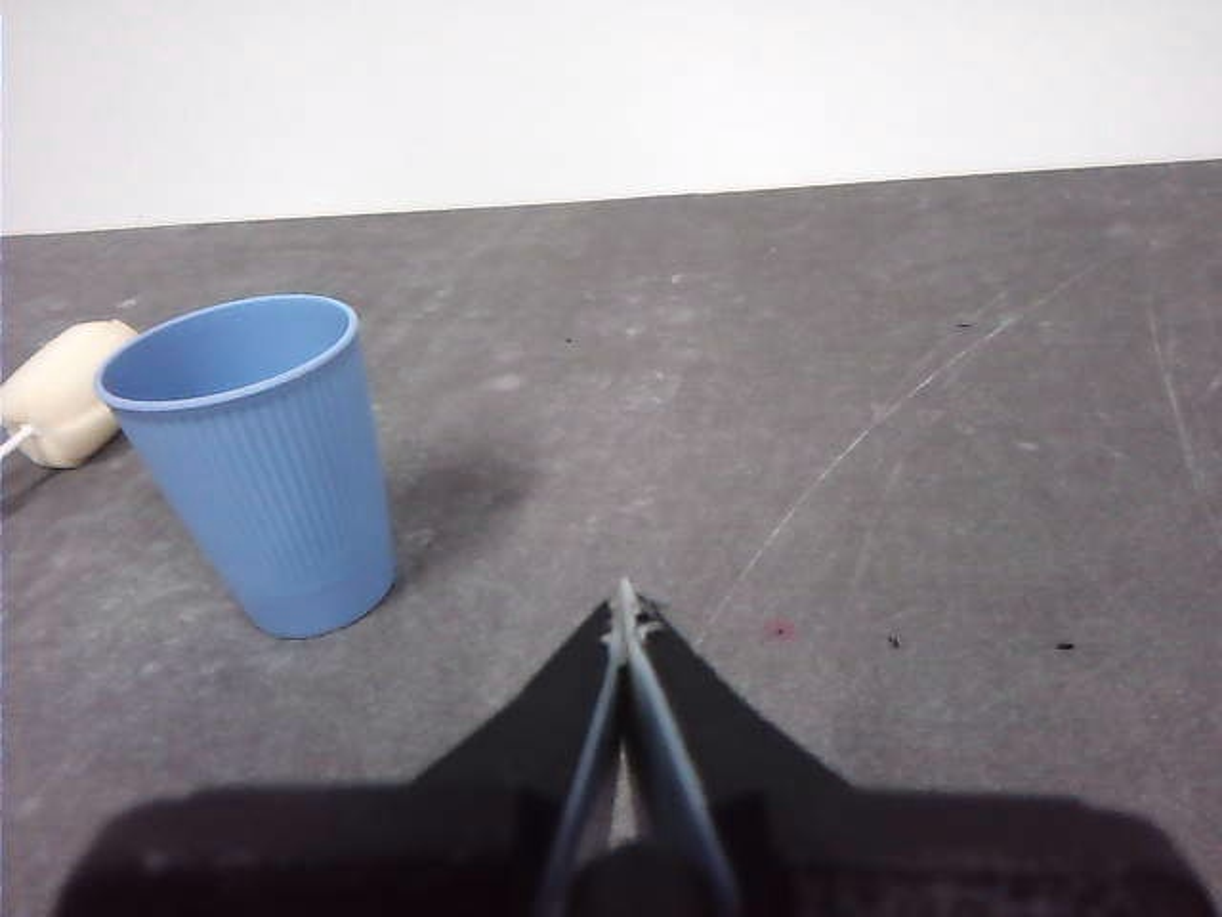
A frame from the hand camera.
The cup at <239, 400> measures 0.068 metres across.
